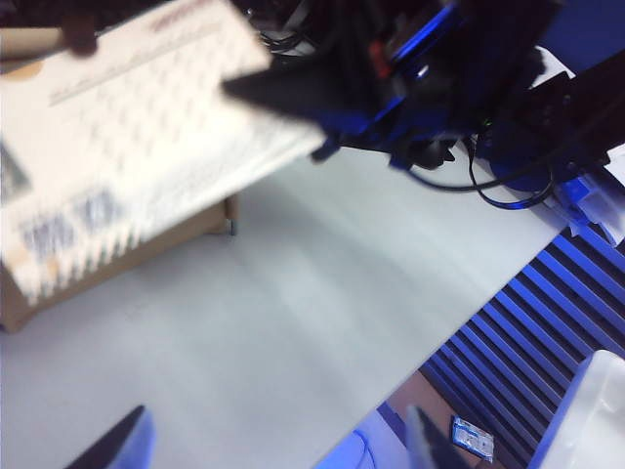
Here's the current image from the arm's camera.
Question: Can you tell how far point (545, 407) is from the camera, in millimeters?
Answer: 1082 millimeters

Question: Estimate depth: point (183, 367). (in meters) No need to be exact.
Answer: 0.29 meters

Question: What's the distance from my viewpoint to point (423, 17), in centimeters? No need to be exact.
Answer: 23 centimeters

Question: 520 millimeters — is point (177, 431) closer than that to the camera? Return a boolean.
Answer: True

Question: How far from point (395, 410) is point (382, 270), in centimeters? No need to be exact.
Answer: 89 centimeters

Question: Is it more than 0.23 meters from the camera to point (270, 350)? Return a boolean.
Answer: True

